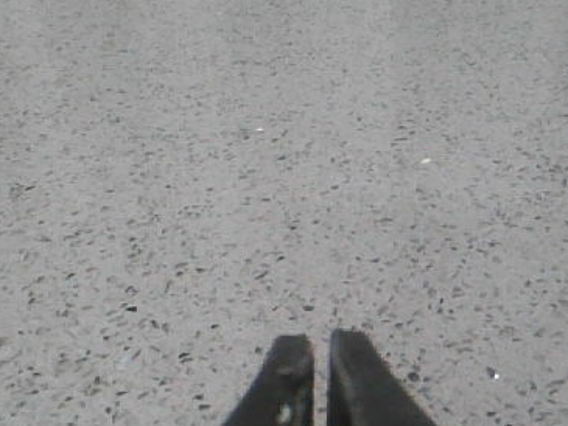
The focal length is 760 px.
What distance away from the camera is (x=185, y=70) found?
332 mm

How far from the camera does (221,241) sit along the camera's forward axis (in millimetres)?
228

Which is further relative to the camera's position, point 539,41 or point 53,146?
point 539,41

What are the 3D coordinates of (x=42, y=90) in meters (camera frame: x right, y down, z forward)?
(-0.099, -0.050, 0.321)

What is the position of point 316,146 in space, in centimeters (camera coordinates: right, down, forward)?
(1.2, -2.4, 27.2)

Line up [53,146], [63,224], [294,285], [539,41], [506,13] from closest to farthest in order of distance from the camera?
1. [294,285]
2. [63,224]
3. [53,146]
4. [539,41]
5. [506,13]

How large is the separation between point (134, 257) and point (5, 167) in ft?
0.249

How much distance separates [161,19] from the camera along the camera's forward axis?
15.20 inches

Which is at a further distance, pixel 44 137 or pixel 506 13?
pixel 506 13

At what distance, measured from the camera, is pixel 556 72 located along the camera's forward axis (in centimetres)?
31.2

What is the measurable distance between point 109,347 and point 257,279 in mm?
43

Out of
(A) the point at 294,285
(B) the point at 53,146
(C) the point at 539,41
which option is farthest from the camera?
(C) the point at 539,41

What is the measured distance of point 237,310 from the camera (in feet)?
0.664

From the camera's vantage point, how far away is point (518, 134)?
27.2cm

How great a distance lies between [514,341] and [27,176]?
16.9cm

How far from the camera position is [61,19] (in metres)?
0.390

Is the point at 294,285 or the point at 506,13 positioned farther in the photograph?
the point at 506,13

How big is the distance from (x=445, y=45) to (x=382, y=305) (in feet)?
0.587

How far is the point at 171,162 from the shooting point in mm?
268

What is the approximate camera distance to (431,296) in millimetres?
203

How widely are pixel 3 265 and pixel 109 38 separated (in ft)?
0.568

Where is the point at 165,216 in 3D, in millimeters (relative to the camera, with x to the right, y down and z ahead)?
(-37, 1, 240)
